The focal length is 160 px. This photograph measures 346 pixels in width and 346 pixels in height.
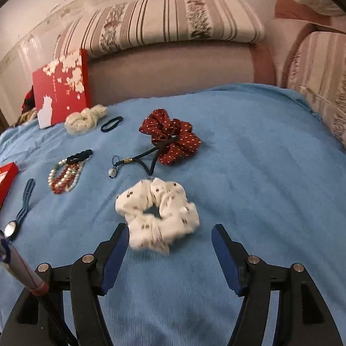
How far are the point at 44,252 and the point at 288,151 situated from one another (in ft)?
1.375

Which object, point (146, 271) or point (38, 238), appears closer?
point (146, 271)

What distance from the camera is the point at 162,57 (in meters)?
0.419

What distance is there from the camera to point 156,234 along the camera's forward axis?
0.135m

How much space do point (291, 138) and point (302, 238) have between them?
20.3 cm

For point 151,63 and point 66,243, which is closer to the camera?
point 66,243

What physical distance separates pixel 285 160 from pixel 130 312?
0.294m

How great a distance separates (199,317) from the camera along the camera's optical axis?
0.341ft

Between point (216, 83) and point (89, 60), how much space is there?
0.438 metres

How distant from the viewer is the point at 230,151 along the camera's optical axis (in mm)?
243

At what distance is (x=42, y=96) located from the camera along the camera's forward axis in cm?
38.7

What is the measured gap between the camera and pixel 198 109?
365 millimetres

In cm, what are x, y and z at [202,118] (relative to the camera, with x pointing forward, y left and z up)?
(32.8, -6.2, 11.6)

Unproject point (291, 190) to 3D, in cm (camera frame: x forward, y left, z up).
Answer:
(18.2, -16.2, -2.2)

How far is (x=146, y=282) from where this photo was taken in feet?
0.443

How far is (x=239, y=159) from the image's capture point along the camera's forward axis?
0.754ft

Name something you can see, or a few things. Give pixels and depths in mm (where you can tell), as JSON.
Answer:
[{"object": "black hair tie", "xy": [112, 123]}, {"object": "red dotted scrunchie", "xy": [170, 133], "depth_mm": 239}, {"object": "dark cord", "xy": [135, 160]}, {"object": "white spotted scrunchie", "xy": [159, 214]}, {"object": "cream scrunchie", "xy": [85, 120], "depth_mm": 364}]

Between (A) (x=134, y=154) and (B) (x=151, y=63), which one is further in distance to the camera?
(B) (x=151, y=63)
